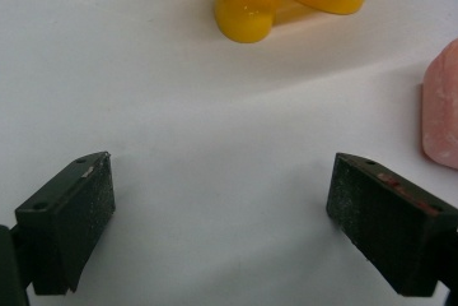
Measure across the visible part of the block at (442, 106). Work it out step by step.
Actual size: about 4.2 cm
Endpoints: (442, 51), (442, 165)
Size in pixels = 165 - 51 = 114 px
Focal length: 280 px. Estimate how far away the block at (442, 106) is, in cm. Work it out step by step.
Distance = focal length * actual size / size in pixels = 280 * 4.2 / 114 = 10.3 cm
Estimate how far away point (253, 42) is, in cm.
14.2
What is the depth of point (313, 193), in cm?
10.4
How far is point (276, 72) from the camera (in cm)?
13.2
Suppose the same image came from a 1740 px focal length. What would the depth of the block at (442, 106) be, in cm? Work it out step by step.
Distance = focal length * actual size / size in pixels = 1740 * 4.2 / 114 = 64.1 cm
